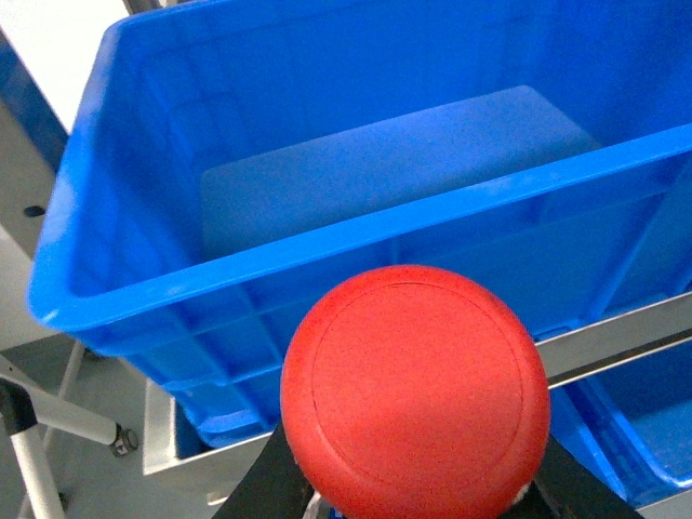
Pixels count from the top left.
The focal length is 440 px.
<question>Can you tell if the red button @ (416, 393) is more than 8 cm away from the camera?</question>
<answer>No</answer>
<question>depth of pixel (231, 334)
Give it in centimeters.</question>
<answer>18.9 cm</answer>
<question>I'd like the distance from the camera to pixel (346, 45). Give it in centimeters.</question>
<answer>42.0 cm</answer>
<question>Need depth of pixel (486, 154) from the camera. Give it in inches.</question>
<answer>17.6 in</answer>
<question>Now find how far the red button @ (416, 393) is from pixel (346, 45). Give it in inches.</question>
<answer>16.8 in</answer>
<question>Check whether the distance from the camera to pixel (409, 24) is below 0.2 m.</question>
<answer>No</answer>
